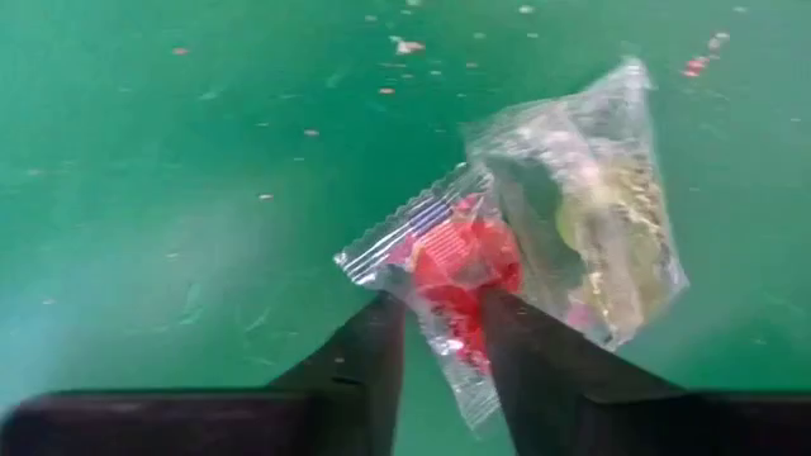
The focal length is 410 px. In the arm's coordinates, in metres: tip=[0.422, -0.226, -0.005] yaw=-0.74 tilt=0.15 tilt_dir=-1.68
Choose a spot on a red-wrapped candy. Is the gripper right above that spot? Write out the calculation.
Red-wrapped candy: at (458, 269)
Going straight down, the gripper lands at: (447, 303)
Error right in the image ≈ 0.001 m
Error up in the image ≈ 0.016 m
Image right, in the arm's axes = (cos(yaw), sin(yaw)) = (cos(-0.74), sin(-0.74)) = (0.738, -0.674)
Image up, in the arm's axes = (-sin(yaw), cos(yaw)) = (0.674, 0.738)
Move = error right × image right + error up × image up = 0.001 × (0.738, -0.674) + 0.016 × (0.674, 0.738) = (0.012, 0.011) m
Target = tip + move = (0.422, -0.226) + (0.012, 0.011) = (0.434, -0.215) m
Distance to move = √(0.012² + 0.011²) = 0.016 m
Lined up (within 0.02 m)? 0.016 < 0.02, so yes
